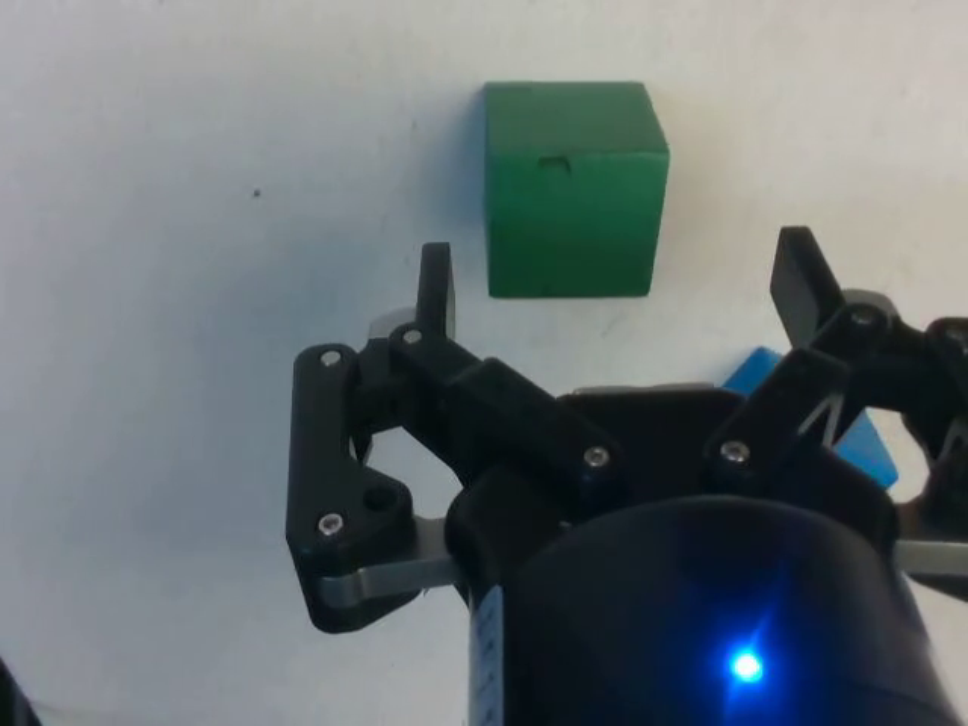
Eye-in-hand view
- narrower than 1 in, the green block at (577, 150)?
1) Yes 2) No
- 2) No
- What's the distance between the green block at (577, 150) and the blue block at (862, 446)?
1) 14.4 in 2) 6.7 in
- 2) 6.7 in
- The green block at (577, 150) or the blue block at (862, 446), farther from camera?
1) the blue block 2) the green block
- 1) the blue block
